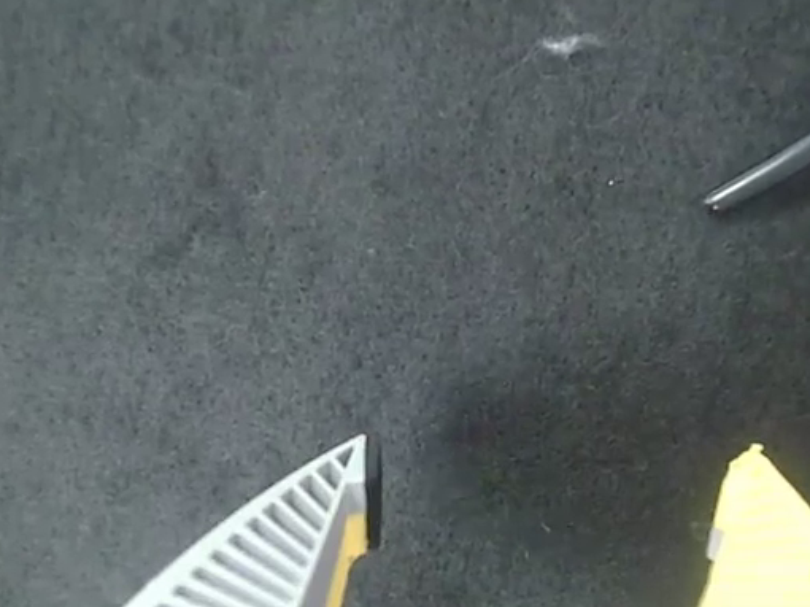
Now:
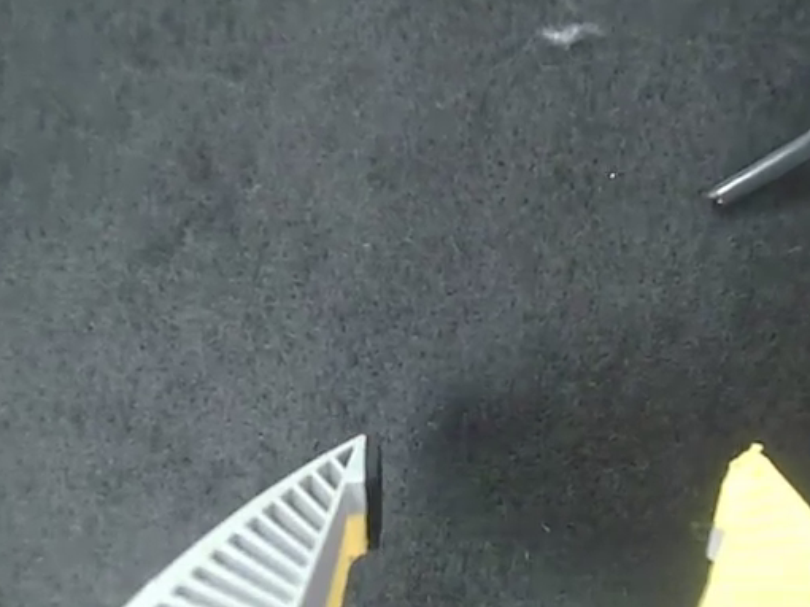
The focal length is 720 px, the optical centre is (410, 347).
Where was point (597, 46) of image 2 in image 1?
[596, 57]
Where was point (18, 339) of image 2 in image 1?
[28, 342]
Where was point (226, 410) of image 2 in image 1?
[232, 412]
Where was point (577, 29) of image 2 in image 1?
[576, 40]
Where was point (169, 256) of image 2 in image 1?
[176, 261]
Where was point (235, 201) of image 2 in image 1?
[242, 207]
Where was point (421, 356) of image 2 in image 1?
[423, 359]
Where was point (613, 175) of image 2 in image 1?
[612, 183]
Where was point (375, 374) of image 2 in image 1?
[378, 376]
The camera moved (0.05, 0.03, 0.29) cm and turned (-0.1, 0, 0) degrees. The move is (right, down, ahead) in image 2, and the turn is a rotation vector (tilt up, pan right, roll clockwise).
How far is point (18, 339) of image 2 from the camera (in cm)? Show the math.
Match in image 1: (28, 342)
Lens distortion: small
With the camera's turn undone = (28, 342) rotated by (0.1, 0, 0) degrees = (28, 341)
Parallax in x = 28 - 18 = 10 px
Pixels from centre = 28 - 410 = -382 px
Depth = (focal length * move right - pixels from centre * move ahead) / parallax = (720 * 0.05 - (-382) * 0.29) / 10 = (36 - (-110.78)) / 10 = 146.78 / 10 = 14.7 cm
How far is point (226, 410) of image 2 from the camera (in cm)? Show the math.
Match in image 1: (232, 412)
Lens distortion: small
With the camera's turn undone = (232, 412) rotated by (0.1, 0, 0) degrees = (232, 411)
Parallax in x = 232 - 226 = 6 px, too small to triangulate
Estimated depth ~ 14.5 cm
